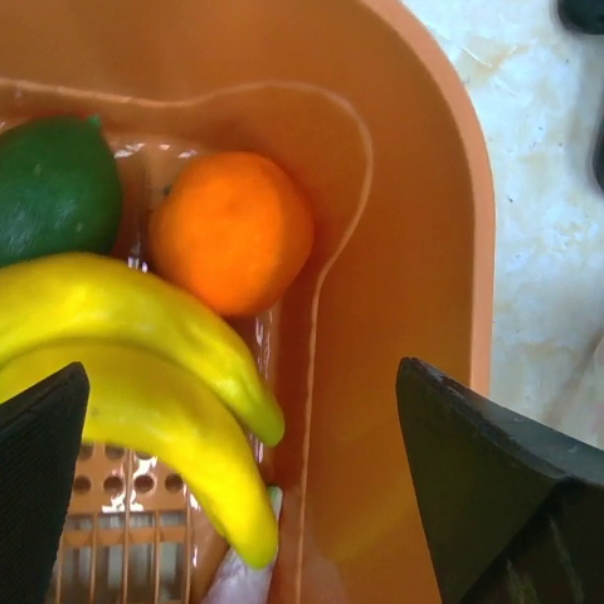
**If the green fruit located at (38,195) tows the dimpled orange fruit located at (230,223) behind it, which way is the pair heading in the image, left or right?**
left

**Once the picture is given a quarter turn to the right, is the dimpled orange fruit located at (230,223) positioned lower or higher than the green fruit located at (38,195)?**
lower

